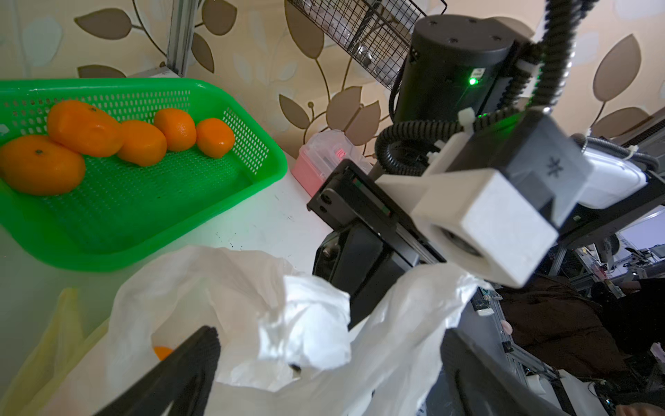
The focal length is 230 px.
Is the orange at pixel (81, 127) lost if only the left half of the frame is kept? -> no
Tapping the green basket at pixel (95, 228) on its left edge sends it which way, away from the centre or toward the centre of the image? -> toward the centre
